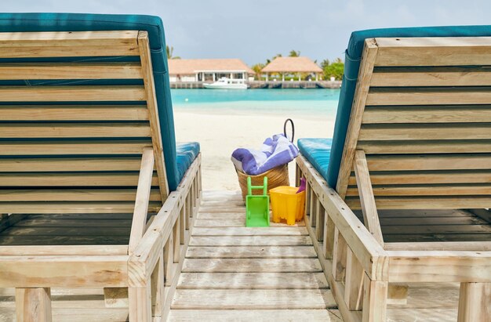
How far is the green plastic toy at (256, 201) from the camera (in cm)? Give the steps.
Edge pixels: (264, 176), (264, 227)
Physical span: about 40.1 cm
Span in pixels = 227 - 176 = 51 px
Focal length: about 440 px
Depth = focal length * physical span / span in pixels = 440 * 40.1 / 51 = 346.0 cm
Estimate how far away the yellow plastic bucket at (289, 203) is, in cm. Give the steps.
Edge pixels: (288, 186), (288, 225)
Physical span: about 30.0 cm
Span in pixels = 225 - 186 = 39 px
Depth = focal length * physical span / span in pixels = 440 * 30.0 / 39 = 338.5 cm
